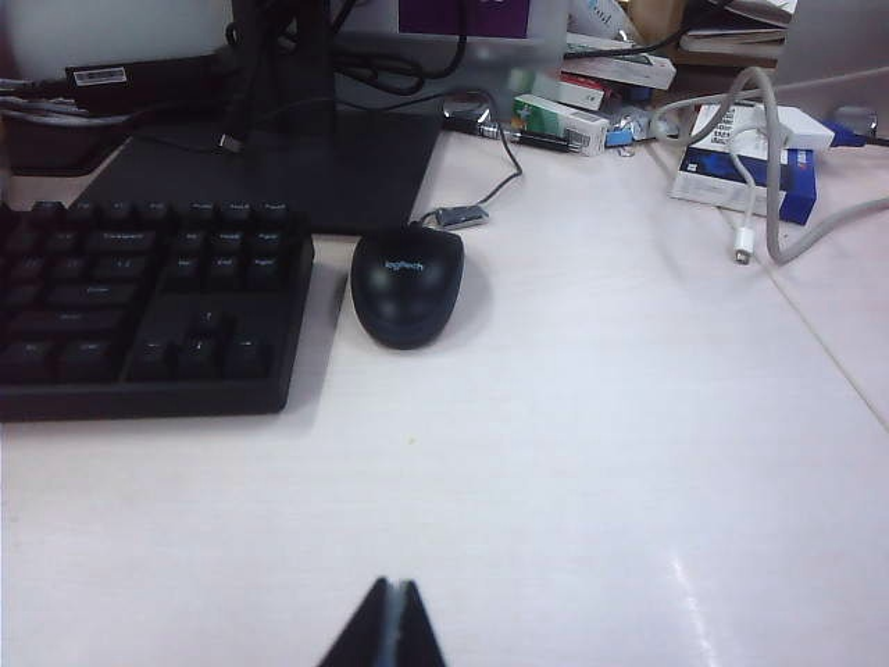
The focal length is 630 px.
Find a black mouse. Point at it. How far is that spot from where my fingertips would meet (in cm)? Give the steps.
Where the fingertips would meet: at (394, 588), depth: about 9.5 cm
Black mouse: at (409, 281), depth: about 32.5 cm
Forward = object depth - fingertip depth = 32.5 - 9.5 = 23.0 cm
Right of the fingertips: about -1.5 cm
Down from the fingertips: about -6.6 cm
Straight-line distance = sqrt(forward^2 + right^2 + down^2) = sqrt(23.0^2 + (-1.5)^2 + (-6.6)^2) = 24.0 cm
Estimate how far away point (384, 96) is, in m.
0.569
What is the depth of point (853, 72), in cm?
58.3
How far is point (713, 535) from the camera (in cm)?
24.8
